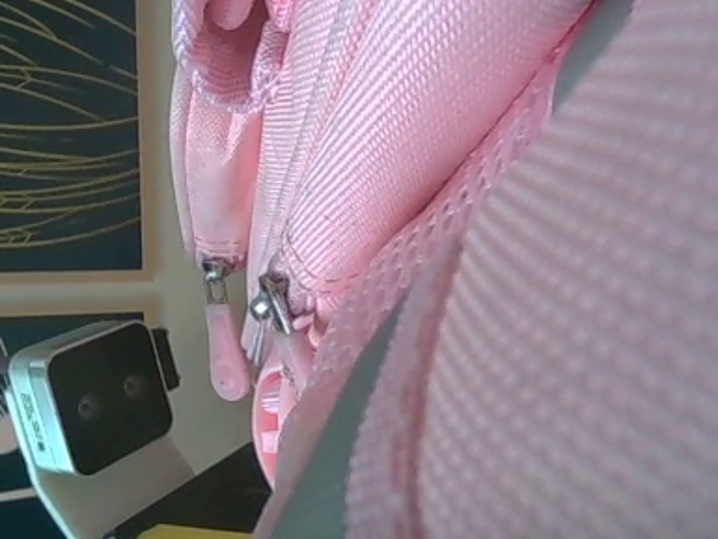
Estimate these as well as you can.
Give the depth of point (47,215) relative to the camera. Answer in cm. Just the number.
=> 70.9
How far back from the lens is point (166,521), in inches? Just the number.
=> 9.1
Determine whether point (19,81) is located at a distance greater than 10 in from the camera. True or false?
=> True.
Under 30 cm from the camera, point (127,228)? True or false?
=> False.
